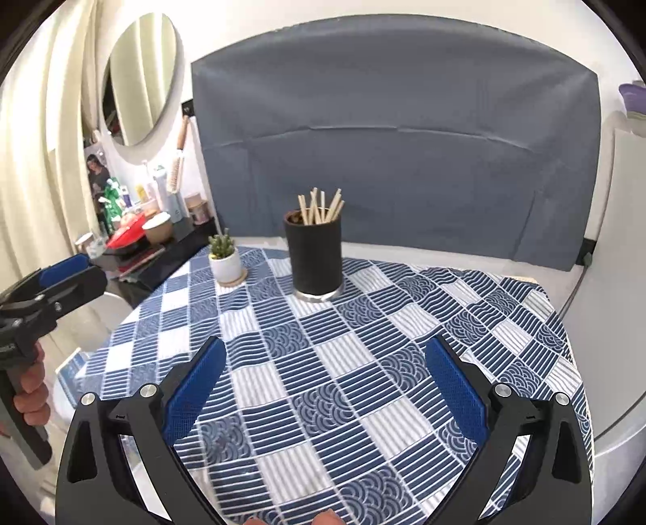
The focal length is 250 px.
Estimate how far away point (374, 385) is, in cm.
33.2
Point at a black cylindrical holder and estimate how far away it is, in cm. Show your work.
Location: (315, 246)
Edge pixels: (289, 256), (340, 254)
Span in pixels = √((340 − 289)² + (256 − 254)²) = 51 px
True span ≈ 9.8 cm
Distance = focal length × true span ÷ span in pixels = 250 × 9.8 ÷ 51 = 48.0 cm
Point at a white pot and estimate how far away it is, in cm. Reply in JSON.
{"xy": [227, 270], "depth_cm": 54.2}
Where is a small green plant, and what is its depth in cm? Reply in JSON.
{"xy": [223, 246], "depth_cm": 53.6}
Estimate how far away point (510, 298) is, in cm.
43.5
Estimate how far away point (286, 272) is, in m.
0.595
